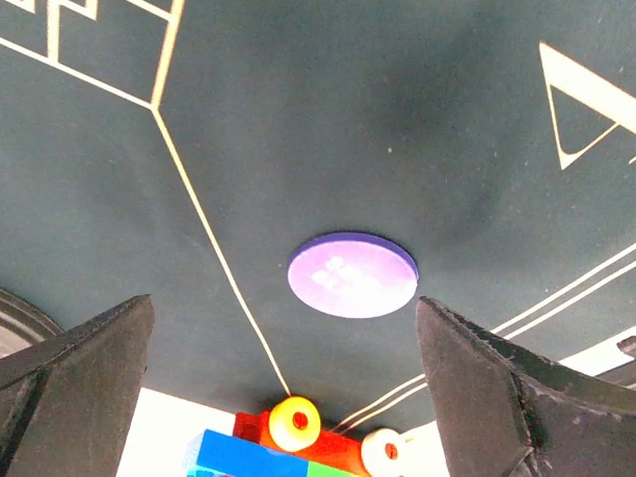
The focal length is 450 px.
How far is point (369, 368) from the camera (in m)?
0.22
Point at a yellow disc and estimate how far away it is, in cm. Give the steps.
Location: (293, 420)
Edges: (283, 401), (306, 447)
Apparent size = sqrt((306 - 283)^2 + (447 - 401)^2) = 51 px
True size: about 2.7 cm
Depth = focal length * true size / apparent size = 450 * 2.7 / 51 = 23.8 cm
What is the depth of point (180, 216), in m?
0.16
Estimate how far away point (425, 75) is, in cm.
10.8
